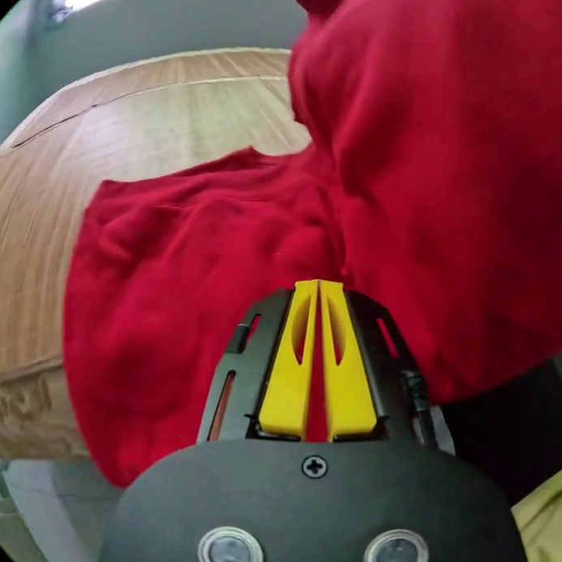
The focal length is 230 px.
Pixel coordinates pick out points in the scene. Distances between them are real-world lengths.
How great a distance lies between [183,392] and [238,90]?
32.02 inches

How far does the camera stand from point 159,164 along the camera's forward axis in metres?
0.369

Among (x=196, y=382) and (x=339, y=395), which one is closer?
(x=339, y=395)

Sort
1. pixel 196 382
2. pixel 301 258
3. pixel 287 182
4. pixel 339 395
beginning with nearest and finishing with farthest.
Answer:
1. pixel 339 395
2. pixel 196 382
3. pixel 301 258
4. pixel 287 182

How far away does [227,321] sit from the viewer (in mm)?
215

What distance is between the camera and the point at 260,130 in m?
0.466

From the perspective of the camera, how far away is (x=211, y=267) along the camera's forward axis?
24.3 cm

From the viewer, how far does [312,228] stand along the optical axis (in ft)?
0.954

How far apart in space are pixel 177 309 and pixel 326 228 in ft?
0.657

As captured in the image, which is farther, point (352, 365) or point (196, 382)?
point (196, 382)

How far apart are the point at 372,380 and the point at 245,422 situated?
4.3cm

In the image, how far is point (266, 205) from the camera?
0.306 m

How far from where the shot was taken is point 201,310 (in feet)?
0.722

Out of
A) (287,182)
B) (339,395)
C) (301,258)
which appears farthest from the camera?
(287,182)

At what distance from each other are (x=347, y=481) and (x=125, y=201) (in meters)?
0.348

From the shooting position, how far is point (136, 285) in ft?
0.720

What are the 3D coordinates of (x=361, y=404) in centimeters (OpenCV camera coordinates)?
(2.4, 3.9, 6.3)

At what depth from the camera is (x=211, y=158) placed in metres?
0.388

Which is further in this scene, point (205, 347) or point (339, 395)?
point (205, 347)

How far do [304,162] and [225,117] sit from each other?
0.271 m

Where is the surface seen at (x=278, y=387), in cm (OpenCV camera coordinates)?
(-0.1, 3.5, 7.1)

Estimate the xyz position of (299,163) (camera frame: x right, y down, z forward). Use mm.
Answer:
(30, -215, 392)

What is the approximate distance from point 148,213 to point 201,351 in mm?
176
